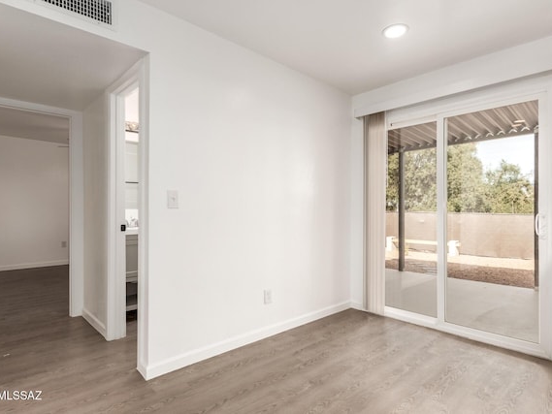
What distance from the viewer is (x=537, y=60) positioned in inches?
105

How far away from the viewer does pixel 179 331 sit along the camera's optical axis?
243 cm

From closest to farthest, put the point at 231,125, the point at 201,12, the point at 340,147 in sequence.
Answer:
the point at 201,12 < the point at 231,125 < the point at 340,147

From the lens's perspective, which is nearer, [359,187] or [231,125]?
[231,125]

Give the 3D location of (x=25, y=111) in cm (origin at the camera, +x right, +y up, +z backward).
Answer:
(-261, 100, -336)

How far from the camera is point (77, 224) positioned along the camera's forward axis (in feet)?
11.9

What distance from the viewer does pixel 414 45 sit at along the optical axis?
2.76m

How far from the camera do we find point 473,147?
3.15 meters

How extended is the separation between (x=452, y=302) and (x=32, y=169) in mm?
7303

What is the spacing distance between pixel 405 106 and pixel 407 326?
2.27 m

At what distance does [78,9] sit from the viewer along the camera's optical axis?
1.94 metres

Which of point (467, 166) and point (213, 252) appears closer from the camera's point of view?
point (213, 252)

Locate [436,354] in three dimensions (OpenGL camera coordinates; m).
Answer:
(1.31, -1.21, -2.73)

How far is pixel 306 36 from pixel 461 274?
2623mm

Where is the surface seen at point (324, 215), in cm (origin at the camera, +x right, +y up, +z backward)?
(54, -10, -366)

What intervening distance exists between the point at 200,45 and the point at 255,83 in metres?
0.59

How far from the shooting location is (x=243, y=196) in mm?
2855

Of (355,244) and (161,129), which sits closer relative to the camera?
(161,129)

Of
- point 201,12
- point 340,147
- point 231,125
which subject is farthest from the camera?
point 340,147

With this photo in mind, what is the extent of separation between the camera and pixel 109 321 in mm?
2932

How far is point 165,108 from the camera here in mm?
2338

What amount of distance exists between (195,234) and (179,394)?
1.08 metres

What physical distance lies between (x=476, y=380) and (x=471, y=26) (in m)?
2.56
